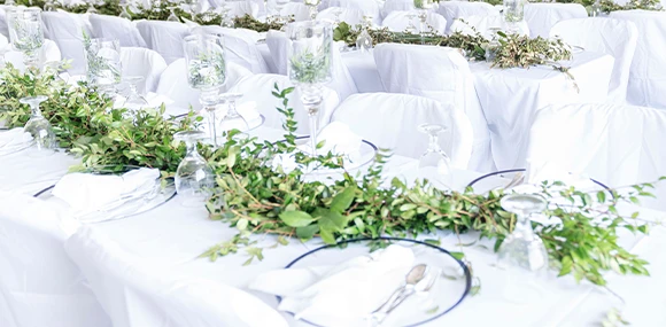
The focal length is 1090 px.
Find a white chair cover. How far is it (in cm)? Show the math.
Position in the image: (405, 122)
Endpoints: (338, 107), (473, 140)
Size in the image = √((473 − 338)² + (140 − 107)²) = 139 px
Actual size ≈ 36.8 cm
Distance from the camera = focal length × actual size / size in the image = 1090 × 36.8 / 139 = 288.6 cm
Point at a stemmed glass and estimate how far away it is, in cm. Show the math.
Position in the image: (310, 67)
Endpoints: (309, 21), (314, 155)
Size in the image = √((314 − 309)² + (155 − 21)²) = 134 px
Actual size ≈ 27.9 cm
Distance from the camera = focal length × actual size / size in the image = 1090 × 27.9 / 134 = 226.9 cm
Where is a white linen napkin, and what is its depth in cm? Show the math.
Position in the image: (339, 286)
Endpoints: (250, 288), (410, 269)
Size in the image = √((410 − 250)² + (288 − 269)²) = 161 px
Actual size ≈ 26.6 cm
Distance from the camera = focal length × actual size / size in the image = 1090 × 26.6 / 161 = 180.1 cm
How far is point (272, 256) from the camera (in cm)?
200.3
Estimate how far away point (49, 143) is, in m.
2.704
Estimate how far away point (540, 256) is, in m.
1.823
